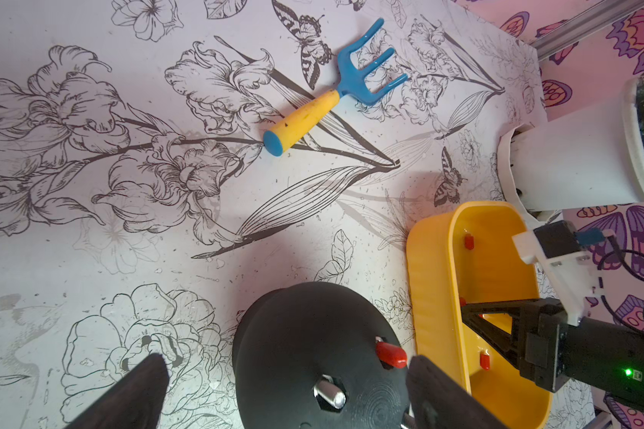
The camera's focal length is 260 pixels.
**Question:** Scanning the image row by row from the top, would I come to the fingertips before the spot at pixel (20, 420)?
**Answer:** Yep.

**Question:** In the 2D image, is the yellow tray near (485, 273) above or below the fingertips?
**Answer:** The yellow tray near (485, 273) appears above the fingertips in the 2D image.

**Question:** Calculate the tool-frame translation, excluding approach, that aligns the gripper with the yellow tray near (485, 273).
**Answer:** Go 11.1 in to the right and 5.3 in down.

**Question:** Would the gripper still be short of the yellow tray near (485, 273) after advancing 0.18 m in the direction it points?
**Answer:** Yep

